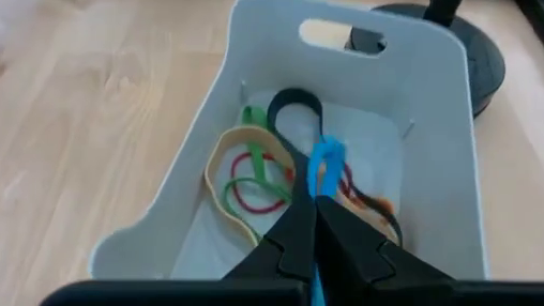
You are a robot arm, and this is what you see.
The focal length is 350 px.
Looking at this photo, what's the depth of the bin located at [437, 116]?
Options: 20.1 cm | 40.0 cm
20.1 cm
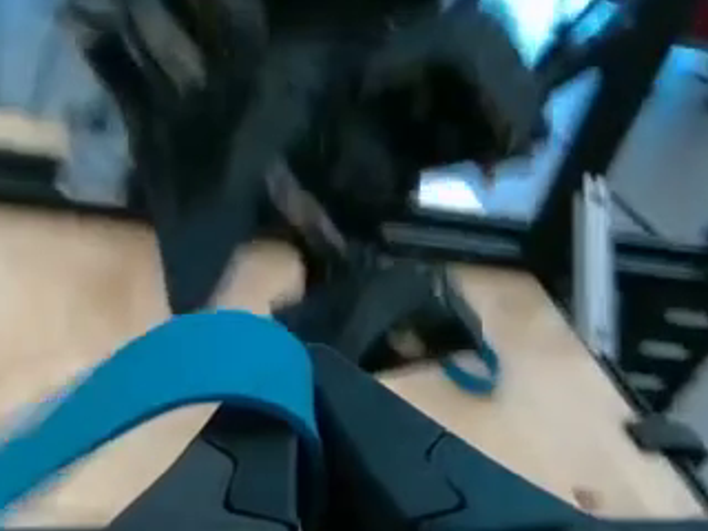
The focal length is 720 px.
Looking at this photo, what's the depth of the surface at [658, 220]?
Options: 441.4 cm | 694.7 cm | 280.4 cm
280.4 cm
